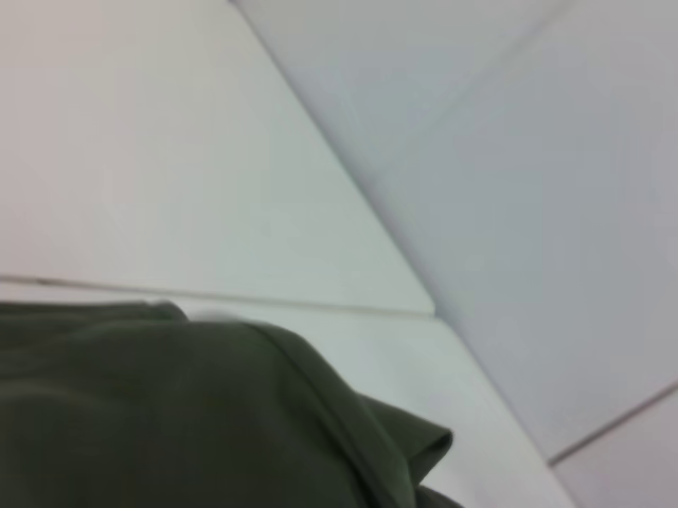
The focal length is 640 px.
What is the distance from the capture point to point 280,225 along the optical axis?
0.572 meters

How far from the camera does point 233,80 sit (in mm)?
728

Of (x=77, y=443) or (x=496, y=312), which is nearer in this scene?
(x=77, y=443)

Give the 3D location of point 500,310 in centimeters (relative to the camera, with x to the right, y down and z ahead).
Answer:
(18.1, 5.7, 69.8)

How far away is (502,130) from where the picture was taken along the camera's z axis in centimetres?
71.5

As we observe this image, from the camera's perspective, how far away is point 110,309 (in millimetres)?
345

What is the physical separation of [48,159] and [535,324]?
19.38 inches

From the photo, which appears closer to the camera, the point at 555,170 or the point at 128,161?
the point at 128,161

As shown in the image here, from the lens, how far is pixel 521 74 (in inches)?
27.83

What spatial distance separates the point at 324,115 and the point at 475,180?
0.237 meters

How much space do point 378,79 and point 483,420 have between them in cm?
43.7

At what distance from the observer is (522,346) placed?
681mm

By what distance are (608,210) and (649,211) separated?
37 millimetres

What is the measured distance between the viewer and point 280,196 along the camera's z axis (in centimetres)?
61.4

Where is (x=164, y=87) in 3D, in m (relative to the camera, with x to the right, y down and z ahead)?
(-0.151, -0.154, 0.585)

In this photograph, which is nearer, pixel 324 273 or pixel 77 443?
pixel 77 443

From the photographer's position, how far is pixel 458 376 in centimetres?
64.0
